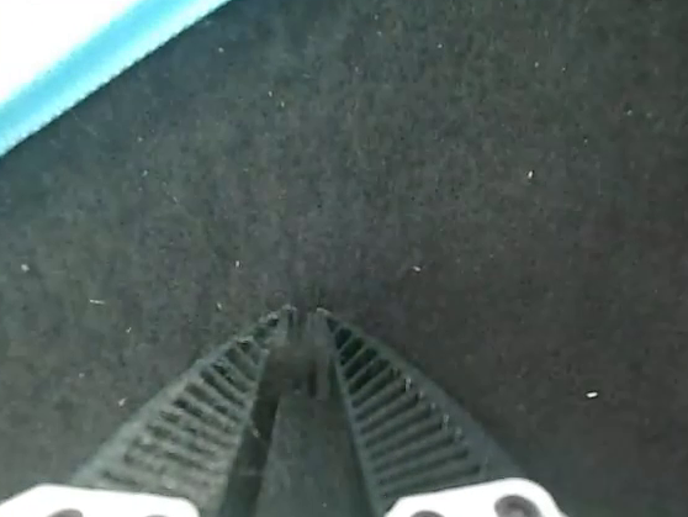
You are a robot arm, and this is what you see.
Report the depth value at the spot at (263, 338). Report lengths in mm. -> 125 mm
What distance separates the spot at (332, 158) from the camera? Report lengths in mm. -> 143 mm
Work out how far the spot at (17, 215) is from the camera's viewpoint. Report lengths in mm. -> 149 mm
